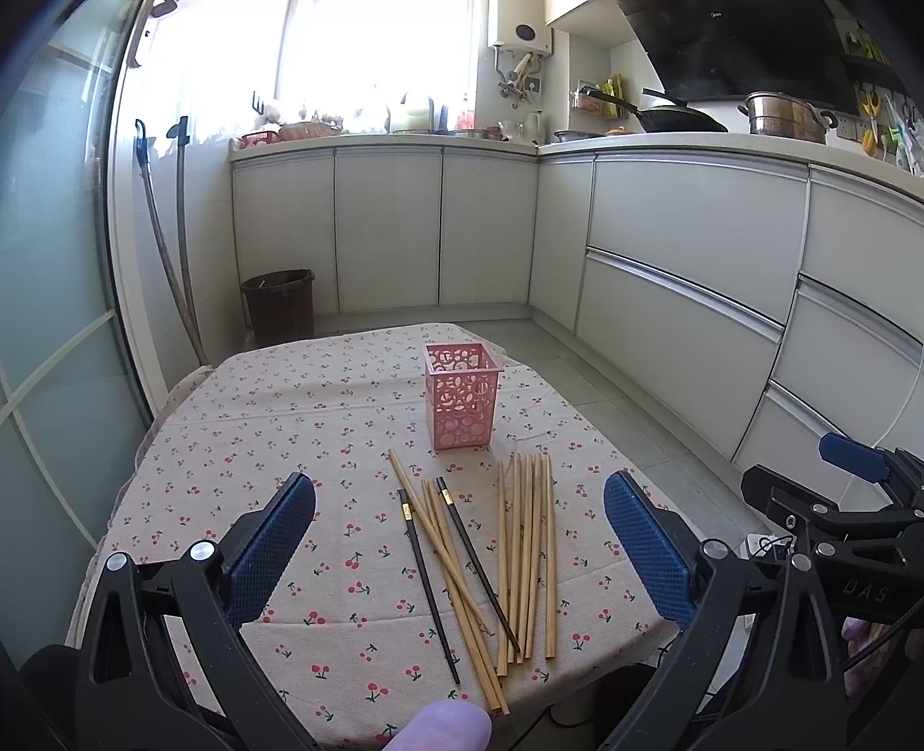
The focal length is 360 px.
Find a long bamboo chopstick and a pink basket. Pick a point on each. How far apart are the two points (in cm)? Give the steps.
Long bamboo chopstick: at (550, 486), depth ≈ 35.5 cm
Pink basket: at (463, 374), depth ≈ 36.4 cm
Offset in the image plane ≈ 14.9 cm
Depth offset = 36.4 − 35.5 = 0.9 cm
Total distance = √(offset in the image plane² + depth offset²) = √(14.9² + 0.9²) = 14.9 cm
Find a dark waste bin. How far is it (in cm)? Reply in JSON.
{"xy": [280, 301], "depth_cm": 98.6}
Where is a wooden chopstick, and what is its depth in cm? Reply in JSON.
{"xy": [473, 637], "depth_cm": 20.8}
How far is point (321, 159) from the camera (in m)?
1.040
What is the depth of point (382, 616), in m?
0.223
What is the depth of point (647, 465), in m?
0.762
